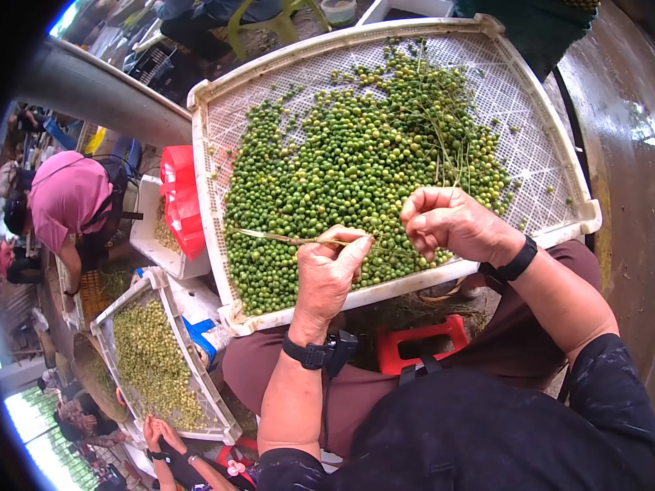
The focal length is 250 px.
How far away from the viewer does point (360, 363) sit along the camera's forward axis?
81.8cm

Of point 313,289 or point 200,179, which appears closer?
point 313,289

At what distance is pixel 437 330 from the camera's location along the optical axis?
2.310 ft

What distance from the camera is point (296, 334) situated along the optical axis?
300 millimetres

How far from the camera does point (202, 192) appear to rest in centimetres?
48.0

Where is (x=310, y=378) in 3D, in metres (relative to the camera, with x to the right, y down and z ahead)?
(-0.027, 0.181, 0.311)

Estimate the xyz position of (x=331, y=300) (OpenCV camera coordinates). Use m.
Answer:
(0.004, 0.062, 0.281)

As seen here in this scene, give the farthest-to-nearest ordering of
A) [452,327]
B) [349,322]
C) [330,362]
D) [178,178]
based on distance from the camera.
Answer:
[349,322] → [452,327] → [178,178] → [330,362]

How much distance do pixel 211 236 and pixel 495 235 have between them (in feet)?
1.618

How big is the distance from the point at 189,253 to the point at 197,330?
253 millimetres

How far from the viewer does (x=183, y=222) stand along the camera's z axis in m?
0.592

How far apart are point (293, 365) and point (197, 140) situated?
1.671 feet

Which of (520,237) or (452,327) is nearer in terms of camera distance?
(520,237)

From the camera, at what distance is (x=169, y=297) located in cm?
65.4

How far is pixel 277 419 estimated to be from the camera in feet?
0.951

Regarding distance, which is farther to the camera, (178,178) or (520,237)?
(178,178)

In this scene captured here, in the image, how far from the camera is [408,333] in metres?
0.726

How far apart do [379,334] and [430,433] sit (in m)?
0.588

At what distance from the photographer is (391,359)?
2.003 feet

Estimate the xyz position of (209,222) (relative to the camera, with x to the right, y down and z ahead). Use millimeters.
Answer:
(-247, -50, 480)

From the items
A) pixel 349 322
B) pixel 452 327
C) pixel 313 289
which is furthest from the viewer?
pixel 349 322

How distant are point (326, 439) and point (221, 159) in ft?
2.021

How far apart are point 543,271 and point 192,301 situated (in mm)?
986
